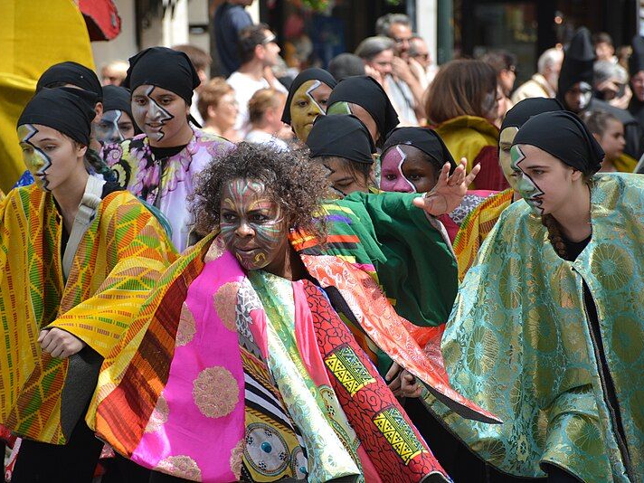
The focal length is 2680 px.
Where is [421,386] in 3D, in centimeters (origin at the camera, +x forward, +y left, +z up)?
(1029, -38, -56)

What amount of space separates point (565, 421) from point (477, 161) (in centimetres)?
482

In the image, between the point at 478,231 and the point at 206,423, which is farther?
the point at 478,231

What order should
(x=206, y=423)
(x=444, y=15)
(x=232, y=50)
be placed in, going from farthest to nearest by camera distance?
(x=444, y=15)
(x=232, y=50)
(x=206, y=423)

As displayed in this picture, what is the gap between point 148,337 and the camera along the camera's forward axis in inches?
391

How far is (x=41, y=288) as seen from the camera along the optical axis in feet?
37.0

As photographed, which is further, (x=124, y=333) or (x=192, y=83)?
(x=192, y=83)

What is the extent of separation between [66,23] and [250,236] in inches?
236

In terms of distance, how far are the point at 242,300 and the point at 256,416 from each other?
0.46 metres

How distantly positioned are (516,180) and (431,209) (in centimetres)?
57

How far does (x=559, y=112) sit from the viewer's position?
10372 mm

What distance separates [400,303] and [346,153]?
2.54ft

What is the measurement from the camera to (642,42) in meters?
24.3

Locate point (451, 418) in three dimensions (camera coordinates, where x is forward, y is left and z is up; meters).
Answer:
(10.46, -0.51, -0.69)

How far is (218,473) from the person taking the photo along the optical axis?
31.1 ft

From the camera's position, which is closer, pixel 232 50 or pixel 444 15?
pixel 232 50

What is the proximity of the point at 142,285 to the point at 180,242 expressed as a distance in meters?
1.95

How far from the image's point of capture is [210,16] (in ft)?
91.6

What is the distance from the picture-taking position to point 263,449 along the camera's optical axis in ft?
31.6

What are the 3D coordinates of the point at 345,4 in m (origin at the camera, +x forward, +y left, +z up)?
(41.75, -0.36, 3.70)

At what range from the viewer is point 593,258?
33.4 ft

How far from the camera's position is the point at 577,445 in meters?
10.1

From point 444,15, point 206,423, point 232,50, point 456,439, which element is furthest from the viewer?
point 444,15
